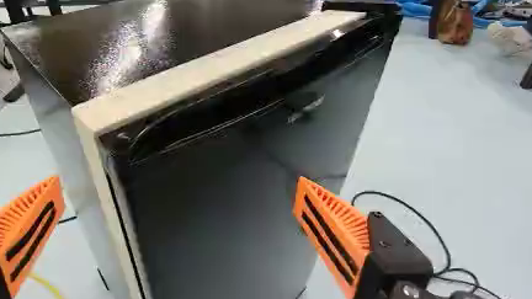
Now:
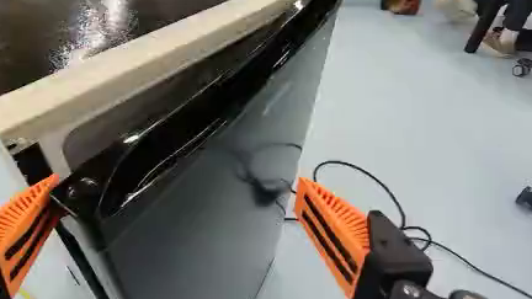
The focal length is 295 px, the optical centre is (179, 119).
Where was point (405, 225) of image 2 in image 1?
[451, 266]
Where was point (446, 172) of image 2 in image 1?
[497, 214]
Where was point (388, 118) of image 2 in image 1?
[434, 151]
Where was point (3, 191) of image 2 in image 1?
hidden
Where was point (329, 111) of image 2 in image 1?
[369, 139]
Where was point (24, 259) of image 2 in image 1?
on the gripper
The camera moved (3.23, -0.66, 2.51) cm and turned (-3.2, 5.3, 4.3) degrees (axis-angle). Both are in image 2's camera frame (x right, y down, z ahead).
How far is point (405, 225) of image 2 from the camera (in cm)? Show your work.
In image 1: (451, 266)
Lens distortion: too large to triangulate
Depth by eye ~ 97.1 cm
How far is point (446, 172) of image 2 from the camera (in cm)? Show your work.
In image 1: (497, 214)
Lens distortion: too large to triangulate
Depth by eye ~ 113.2 cm
